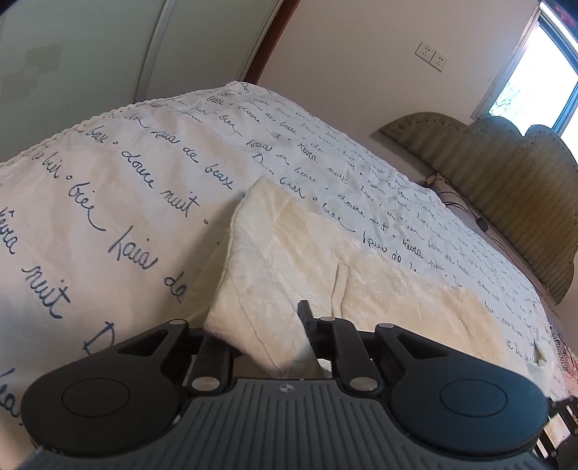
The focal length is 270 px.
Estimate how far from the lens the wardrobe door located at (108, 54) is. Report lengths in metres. Close to 0.432 m.
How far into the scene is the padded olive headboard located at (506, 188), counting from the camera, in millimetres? 1168 mm.
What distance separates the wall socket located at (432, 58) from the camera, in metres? 1.001 m, roughly.
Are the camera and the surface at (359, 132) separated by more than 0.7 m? yes
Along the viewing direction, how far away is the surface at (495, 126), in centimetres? Roughly 102.6 cm from the viewpoint.
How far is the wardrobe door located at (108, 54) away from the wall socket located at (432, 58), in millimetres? Straight line: 1421 mm.
